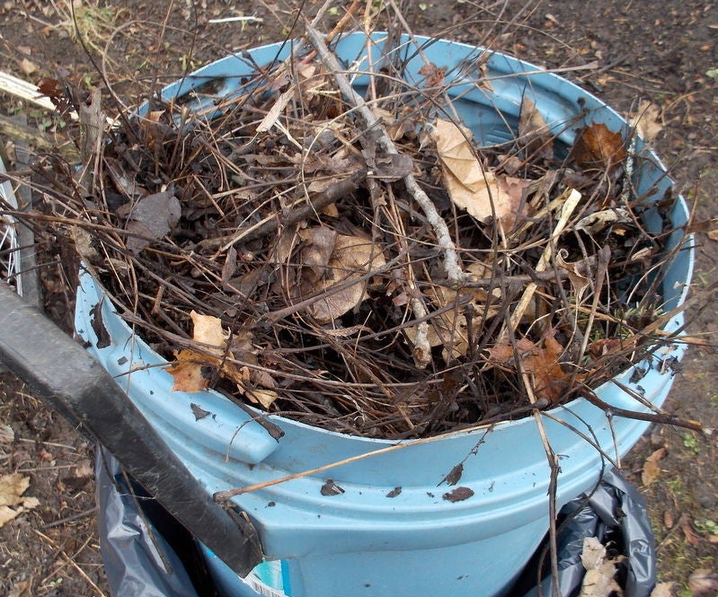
- How long is the curled dead leaf at (475, 178), as best you can tell?
(A) 5.9 centimeters
(B) 3.5 centimeters
(C) 10.2 centimeters
(D) 2.0 centimeters
- C
- Kindly provide the distance between the thin branch at (390, 151) and the curled dead leaf at (475, 178).
(A) 13.1 centimeters
(B) 7.4 centimeters
(C) 4.1 centimeters
- B
- Depth of the curled dead leaf at (475, 178) from the viewer?
(A) 239.6 centimeters
(B) 111.8 centimeters
(C) 76.4 centimeters
(D) 163.7 centimeters
- C
- distance from camera to the thin branch at (390, 151)?
(A) 105.9 centimeters
(B) 150.3 centimeters
(C) 74.6 centimeters
- C
